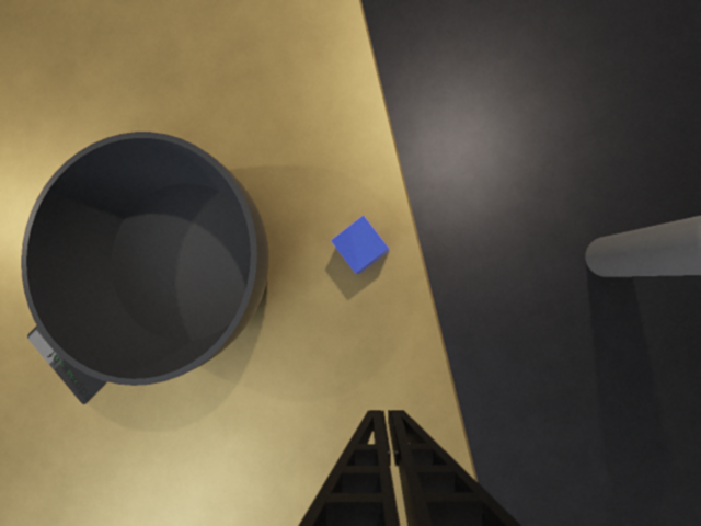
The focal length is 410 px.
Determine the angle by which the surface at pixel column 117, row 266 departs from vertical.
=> 90 degrees
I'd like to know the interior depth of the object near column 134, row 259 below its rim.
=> 6.6 cm
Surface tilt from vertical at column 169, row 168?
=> 22 degrees
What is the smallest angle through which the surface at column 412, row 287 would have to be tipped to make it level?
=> 0 degrees
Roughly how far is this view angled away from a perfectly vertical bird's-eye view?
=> 7 degrees
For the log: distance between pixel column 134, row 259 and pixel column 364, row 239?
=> 20.6 cm
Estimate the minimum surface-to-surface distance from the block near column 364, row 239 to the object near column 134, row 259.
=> 4.8 cm
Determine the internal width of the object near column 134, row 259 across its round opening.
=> 17.0 cm
